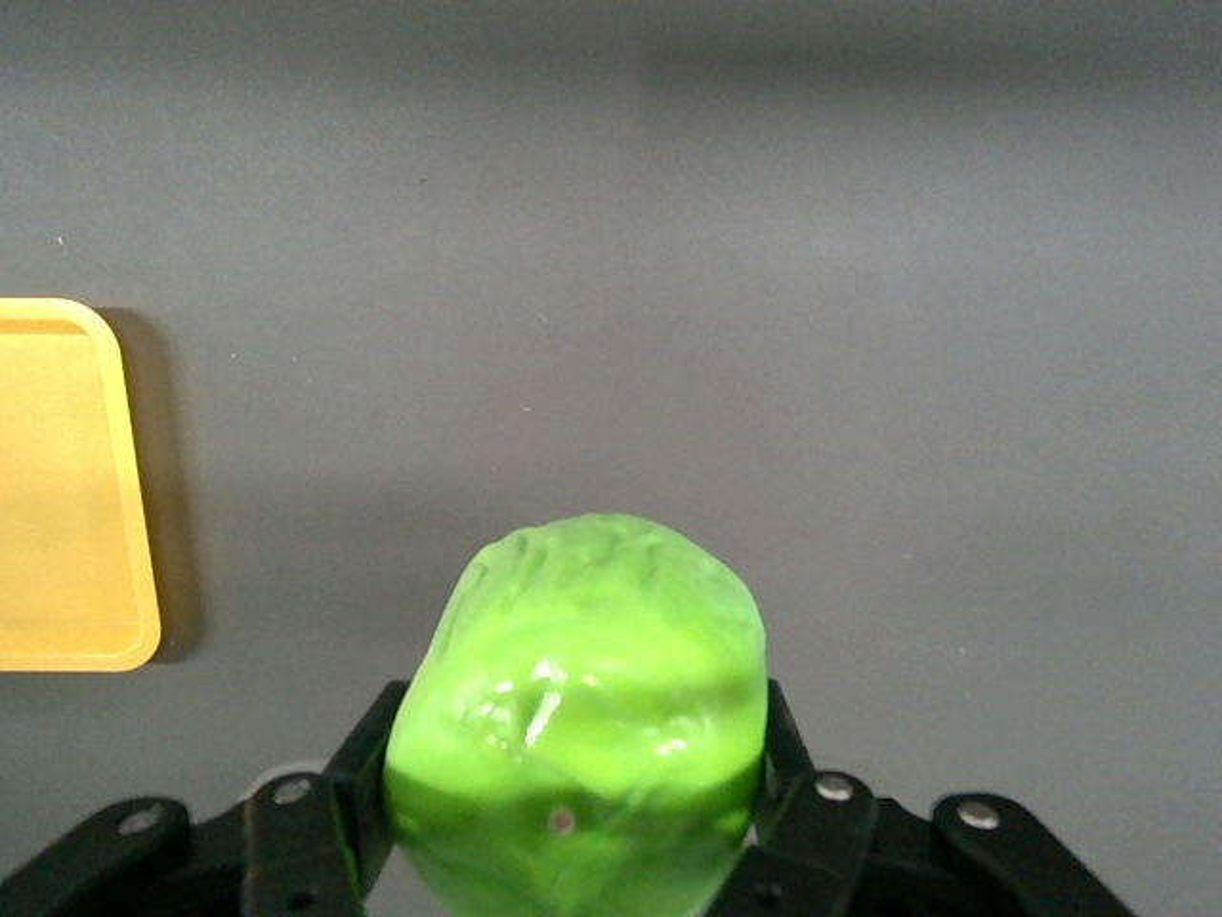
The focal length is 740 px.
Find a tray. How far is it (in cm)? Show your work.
Pixel: (67, 476)
Endpoints: (83, 304), (83, 671)
Span in pixels = 671 − 304 = 367 px
Actual span ≈ 26.7 cm
Depth = focal length × actual span / span in pixels = 740 × 26.7 / 367 = 53.8 cm
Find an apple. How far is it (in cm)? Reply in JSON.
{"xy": [583, 707], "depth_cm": 11.0}
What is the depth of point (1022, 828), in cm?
10.0
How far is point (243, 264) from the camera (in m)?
0.496
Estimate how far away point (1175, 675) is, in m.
0.550
